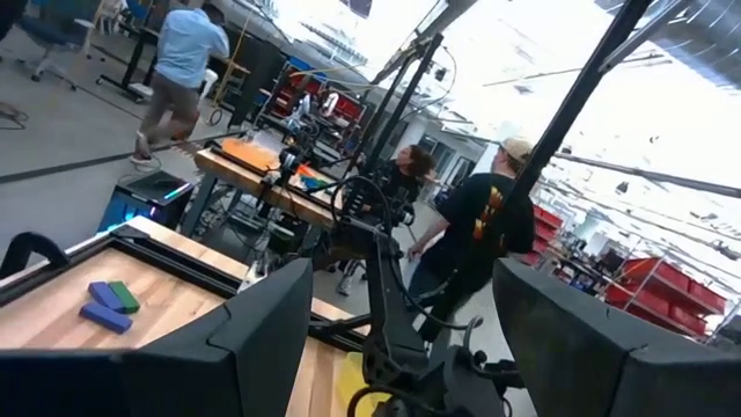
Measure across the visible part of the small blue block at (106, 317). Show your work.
Physical size: about 7.7 cm
Opposite edges: (83, 307), (128, 327)
Size in pixels = sqrt((128 - 83)^2 + (327 - 307)^2) = 49 px
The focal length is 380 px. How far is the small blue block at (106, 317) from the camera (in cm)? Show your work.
Depth = focal length * physical size / size in pixels = 380 * 7.7 / 49 = 59.7 cm
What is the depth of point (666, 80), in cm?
317.0
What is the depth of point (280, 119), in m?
3.12
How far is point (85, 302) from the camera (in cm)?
62.5
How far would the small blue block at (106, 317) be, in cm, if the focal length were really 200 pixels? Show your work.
Depth = focal length * physical size / size in pixels = 200 * 7.7 / 49 = 31.4 cm
